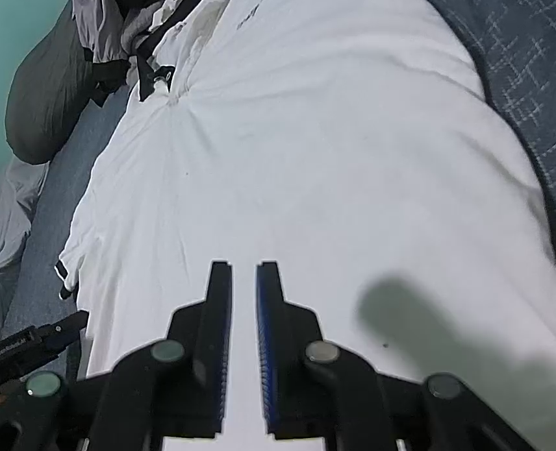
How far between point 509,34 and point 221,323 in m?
0.149

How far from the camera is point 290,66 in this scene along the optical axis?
9.30 inches

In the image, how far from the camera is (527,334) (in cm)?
9.6

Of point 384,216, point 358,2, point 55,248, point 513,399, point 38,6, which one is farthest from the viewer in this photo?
point 38,6

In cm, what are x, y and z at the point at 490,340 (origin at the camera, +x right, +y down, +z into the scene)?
(6.4, 3.6, 10.6)

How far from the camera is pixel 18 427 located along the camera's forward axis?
54 millimetres

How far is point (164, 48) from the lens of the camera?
50.0cm

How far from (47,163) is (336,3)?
134.4cm

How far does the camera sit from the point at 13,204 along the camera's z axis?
1.212 m

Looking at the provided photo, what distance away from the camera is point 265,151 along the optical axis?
0.231 m

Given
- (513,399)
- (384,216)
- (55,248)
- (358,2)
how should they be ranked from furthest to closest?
(55,248), (358,2), (384,216), (513,399)

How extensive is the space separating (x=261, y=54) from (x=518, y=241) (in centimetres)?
22.4

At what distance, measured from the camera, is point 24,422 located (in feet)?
0.181

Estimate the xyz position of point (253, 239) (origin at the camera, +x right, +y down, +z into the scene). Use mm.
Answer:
(-13, 8, 216)

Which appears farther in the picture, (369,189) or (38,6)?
(38,6)

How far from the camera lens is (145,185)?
369 millimetres

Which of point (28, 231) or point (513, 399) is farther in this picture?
point (28, 231)

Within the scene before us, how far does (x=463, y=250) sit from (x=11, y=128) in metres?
1.372

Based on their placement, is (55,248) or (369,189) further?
(55,248)

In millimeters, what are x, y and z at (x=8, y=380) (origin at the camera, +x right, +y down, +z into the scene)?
(-264, 168, 316)

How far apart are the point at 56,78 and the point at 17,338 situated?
88.9 cm

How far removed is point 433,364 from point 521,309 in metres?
0.034

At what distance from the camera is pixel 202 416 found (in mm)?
70
